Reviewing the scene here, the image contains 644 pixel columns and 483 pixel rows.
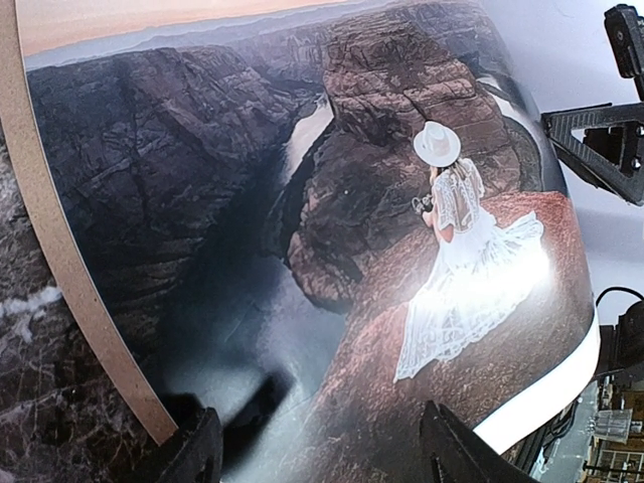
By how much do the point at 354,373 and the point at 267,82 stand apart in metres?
0.12

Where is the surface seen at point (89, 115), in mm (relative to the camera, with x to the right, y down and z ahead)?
(-67, -38, 83)

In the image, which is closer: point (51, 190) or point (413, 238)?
point (51, 190)

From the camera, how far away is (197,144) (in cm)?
10.5

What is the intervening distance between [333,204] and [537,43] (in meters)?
0.41

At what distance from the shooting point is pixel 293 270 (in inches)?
4.79

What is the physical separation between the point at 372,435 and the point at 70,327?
4.96 inches

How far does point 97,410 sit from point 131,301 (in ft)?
0.12

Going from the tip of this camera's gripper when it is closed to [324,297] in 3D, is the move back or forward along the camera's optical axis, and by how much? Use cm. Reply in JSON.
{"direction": "forward", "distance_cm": 3.6}

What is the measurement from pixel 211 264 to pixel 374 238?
0.237ft

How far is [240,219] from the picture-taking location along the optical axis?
4.39 inches

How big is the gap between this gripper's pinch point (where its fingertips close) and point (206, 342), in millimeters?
43

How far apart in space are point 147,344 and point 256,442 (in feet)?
0.17

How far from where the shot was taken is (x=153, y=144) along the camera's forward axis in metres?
0.10

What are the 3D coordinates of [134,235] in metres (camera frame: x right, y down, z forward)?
(-0.051, -0.002, 0.090)

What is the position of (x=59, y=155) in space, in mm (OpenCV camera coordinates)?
(-72, -25, 78)

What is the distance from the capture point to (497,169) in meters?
0.17

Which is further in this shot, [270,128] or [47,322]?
[270,128]

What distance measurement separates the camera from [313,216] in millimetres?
129

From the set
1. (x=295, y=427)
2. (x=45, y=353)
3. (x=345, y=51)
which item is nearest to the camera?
(x=45, y=353)

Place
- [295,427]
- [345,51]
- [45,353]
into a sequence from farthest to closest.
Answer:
[345,51] > [295,427] > [45,353]

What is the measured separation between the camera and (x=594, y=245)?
1.421ft

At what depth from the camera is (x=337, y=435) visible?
0.12 metres

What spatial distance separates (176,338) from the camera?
0.09m

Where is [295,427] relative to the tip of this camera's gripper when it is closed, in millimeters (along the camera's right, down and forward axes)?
(-9, 13, 22)

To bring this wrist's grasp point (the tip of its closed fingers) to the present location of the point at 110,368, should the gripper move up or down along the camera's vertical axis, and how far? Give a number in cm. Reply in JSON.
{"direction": "up", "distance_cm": 1.8}

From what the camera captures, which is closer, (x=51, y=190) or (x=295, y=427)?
(x=51, y=190)
